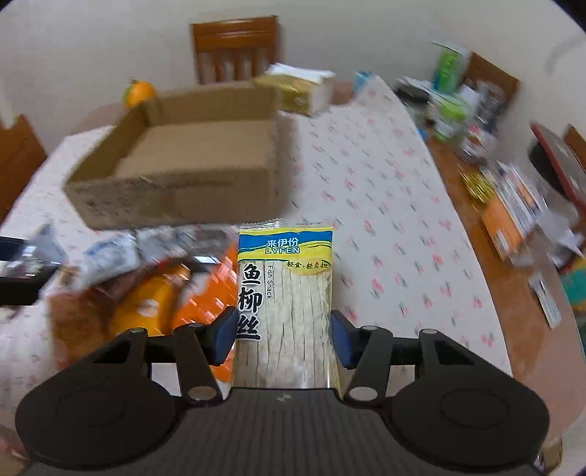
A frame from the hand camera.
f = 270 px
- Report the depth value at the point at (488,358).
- 200 mm.
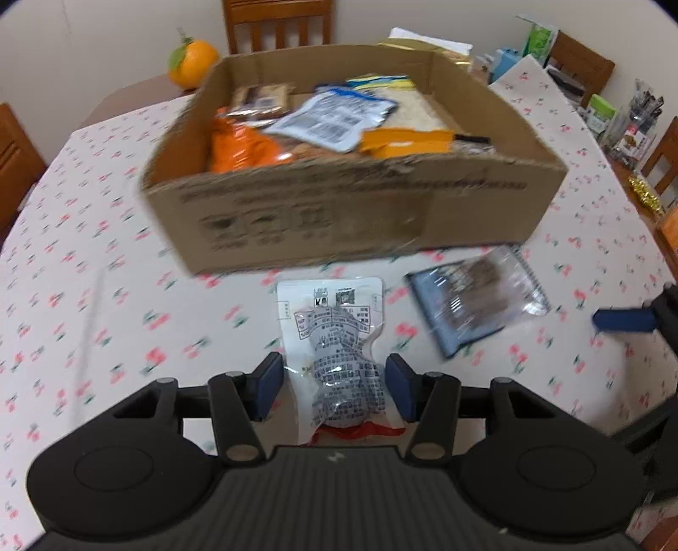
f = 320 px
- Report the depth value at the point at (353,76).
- 306 mm.
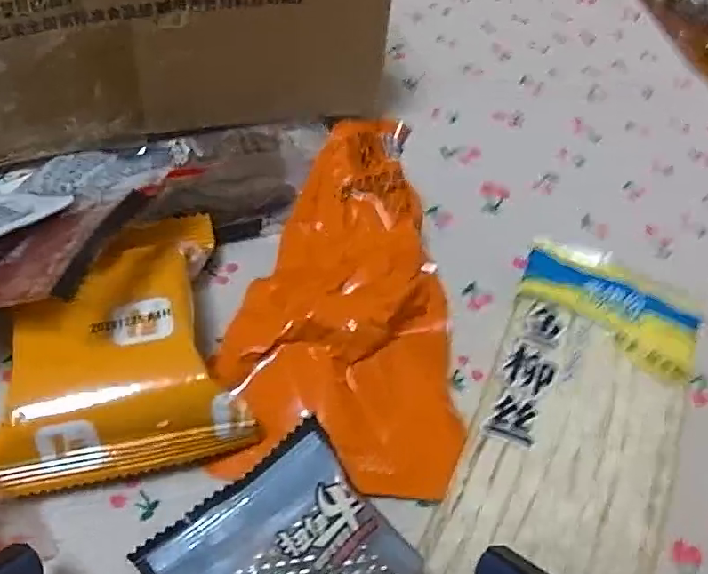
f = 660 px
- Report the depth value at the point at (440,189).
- 257 mm.
